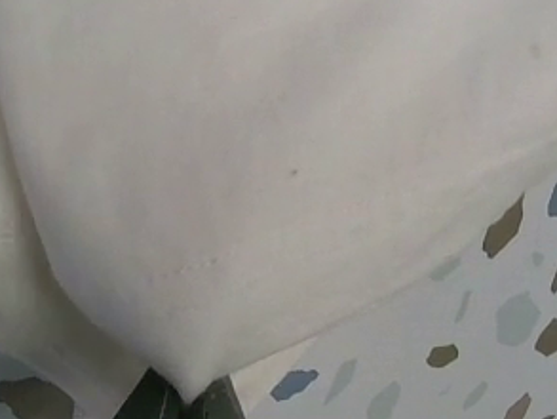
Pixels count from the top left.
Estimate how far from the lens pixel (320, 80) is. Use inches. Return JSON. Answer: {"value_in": 6.1}
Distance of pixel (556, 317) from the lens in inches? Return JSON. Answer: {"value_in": 10.1}
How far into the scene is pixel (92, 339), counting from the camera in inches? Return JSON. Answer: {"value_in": 5.8}
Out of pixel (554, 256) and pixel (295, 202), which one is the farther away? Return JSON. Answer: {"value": "pixel (554, 256)"}
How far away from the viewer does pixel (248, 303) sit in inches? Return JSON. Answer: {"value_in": 5.8}
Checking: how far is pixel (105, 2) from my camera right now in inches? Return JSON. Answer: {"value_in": 5.0}
